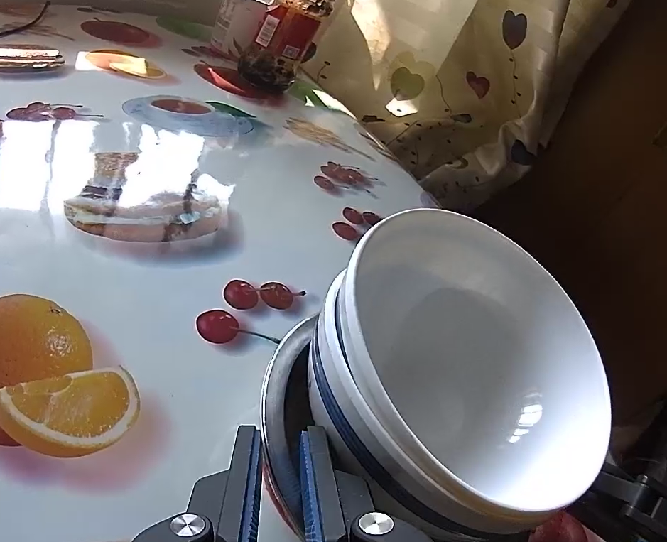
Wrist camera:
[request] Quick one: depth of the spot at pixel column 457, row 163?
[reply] 0.657 metres
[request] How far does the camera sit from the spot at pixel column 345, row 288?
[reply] 0.118 metres
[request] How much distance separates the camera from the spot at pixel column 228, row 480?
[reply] 0.087 metres
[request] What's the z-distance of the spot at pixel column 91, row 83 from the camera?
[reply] 0.285 metres
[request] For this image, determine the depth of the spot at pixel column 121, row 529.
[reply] 0.108 metres
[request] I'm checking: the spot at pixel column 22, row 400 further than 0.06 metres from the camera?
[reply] yes
